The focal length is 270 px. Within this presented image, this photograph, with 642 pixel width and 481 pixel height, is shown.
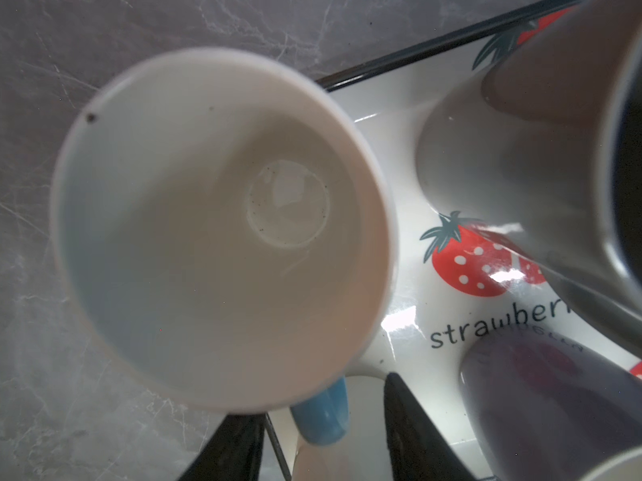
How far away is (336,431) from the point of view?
92 millimetres

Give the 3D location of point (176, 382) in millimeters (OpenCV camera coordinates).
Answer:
(-39, 36, 75)

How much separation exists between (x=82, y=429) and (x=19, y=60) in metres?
0.245

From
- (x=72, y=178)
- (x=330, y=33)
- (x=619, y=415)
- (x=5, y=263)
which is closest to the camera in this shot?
(x=72, y=178)

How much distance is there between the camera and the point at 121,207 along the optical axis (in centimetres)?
7.7

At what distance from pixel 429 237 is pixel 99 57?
0.219 metres

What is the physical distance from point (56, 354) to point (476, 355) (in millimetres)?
296

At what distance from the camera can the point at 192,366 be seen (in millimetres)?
80

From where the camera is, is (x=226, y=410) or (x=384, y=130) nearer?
(x=226, y=410)

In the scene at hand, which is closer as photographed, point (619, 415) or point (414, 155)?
point (619, 415)

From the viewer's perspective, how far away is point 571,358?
0.451 ft

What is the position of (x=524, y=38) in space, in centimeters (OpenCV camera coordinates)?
(10.4, -9.6, 13.4)

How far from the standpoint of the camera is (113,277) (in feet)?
0.251

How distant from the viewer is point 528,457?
0.116 metres

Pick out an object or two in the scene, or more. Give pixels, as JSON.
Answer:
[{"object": "blue mug", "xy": [217, 232]}]

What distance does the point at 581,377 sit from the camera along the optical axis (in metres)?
0.125

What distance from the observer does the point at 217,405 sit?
0.236 ft
